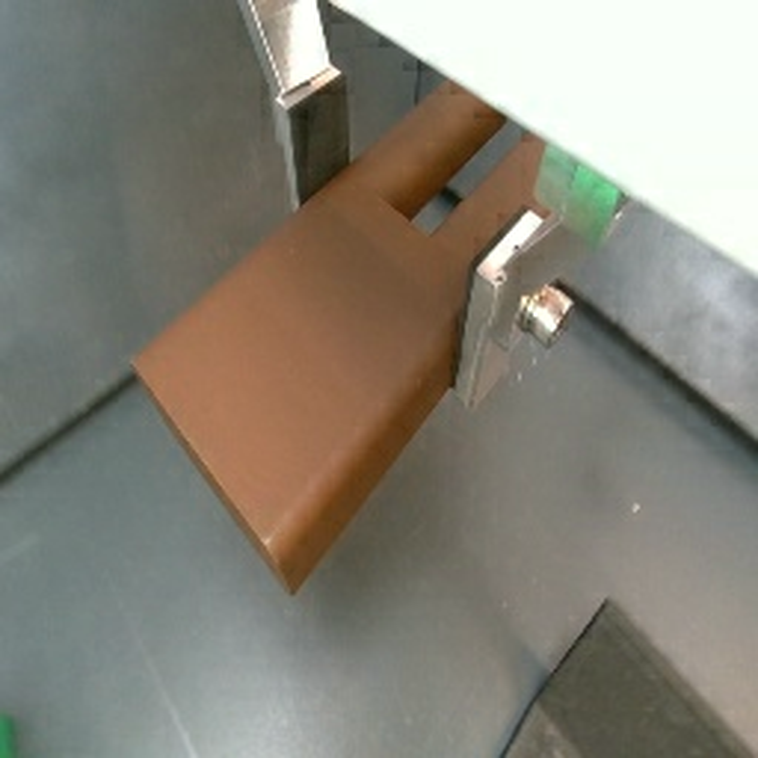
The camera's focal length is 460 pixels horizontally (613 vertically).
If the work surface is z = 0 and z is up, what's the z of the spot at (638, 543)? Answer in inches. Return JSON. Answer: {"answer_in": 0.0}
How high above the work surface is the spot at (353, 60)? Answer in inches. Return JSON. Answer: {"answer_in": 2.1}
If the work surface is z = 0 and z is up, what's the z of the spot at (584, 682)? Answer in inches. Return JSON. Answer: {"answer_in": 0.8}
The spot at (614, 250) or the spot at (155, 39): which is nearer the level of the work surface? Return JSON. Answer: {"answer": "spot at (614, 250)"}
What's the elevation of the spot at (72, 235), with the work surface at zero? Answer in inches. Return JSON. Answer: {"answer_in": 2.0}
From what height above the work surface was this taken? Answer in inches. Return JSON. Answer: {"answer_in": 7.8}
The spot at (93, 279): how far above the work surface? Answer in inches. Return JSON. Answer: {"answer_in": 1.5}
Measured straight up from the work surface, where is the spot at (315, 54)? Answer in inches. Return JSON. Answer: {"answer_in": 5.0}
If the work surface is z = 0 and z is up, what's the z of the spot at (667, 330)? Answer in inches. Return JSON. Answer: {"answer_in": 0.7}
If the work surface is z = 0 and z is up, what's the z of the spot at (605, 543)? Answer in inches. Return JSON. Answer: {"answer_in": 0.0}
